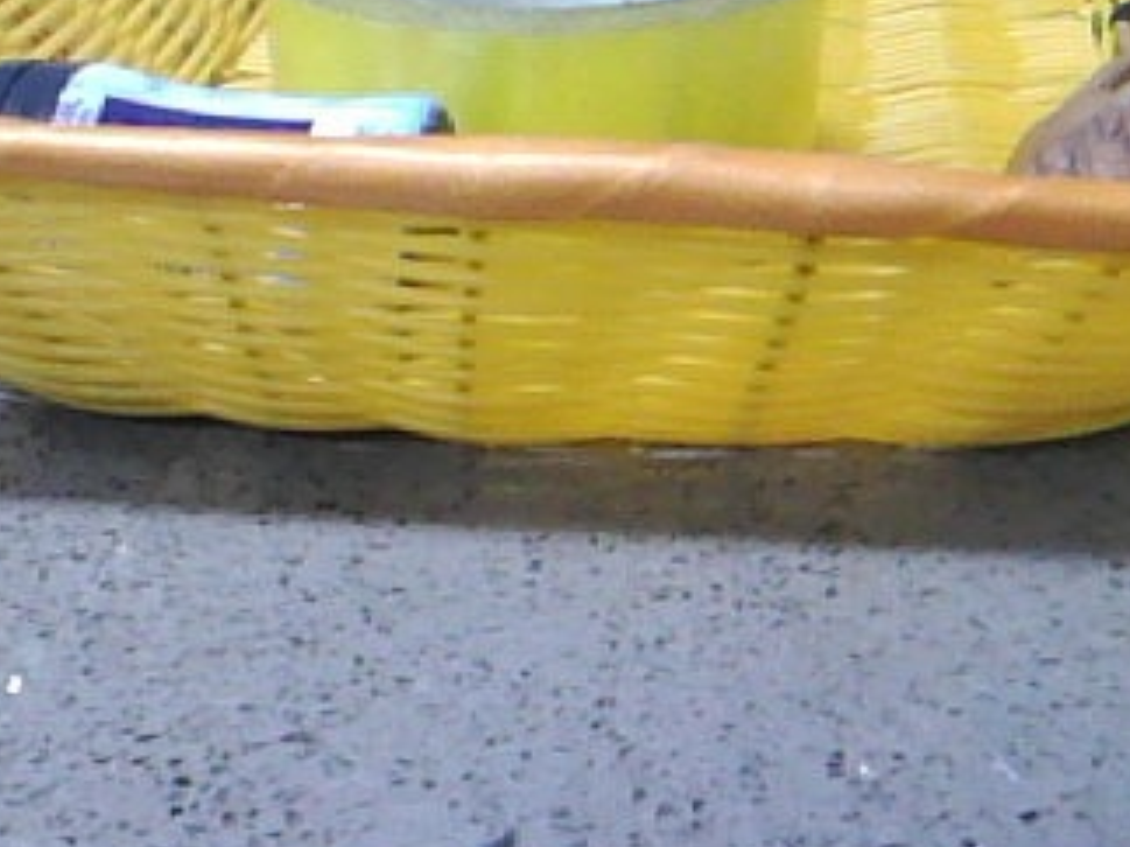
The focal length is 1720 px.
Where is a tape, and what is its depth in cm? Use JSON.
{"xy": [561, 19], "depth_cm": 30.2}
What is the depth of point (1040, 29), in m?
0.44
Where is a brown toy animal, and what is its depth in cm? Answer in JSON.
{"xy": [1128, 124], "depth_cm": 27.6}
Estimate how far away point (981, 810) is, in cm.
21.6
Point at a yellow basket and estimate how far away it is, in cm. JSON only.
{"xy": [872, 285], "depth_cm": 24.2}
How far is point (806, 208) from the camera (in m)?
0.23
